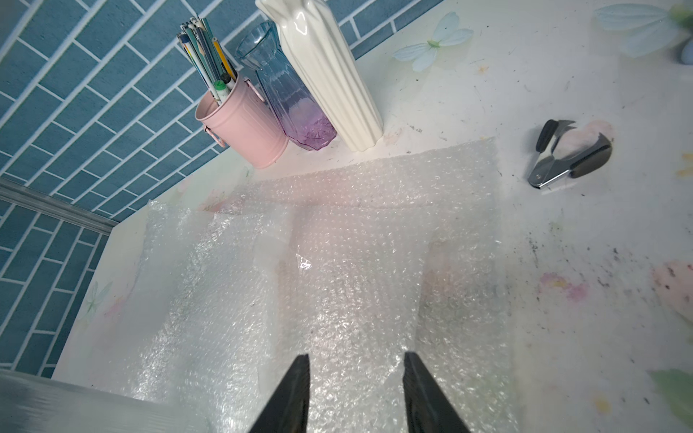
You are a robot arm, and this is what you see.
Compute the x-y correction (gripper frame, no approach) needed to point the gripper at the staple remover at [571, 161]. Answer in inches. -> 7.3 in right; 1.6 in up
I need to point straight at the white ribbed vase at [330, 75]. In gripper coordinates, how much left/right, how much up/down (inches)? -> 0.9 in left; 4.1 in up
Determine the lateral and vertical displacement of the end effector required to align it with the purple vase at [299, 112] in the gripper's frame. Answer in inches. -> 2.8 in left; 2.6 in up
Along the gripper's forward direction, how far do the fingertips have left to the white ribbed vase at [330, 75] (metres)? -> 0.230 m
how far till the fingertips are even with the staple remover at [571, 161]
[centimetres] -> 14.3 cm
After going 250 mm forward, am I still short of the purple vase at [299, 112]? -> Yes
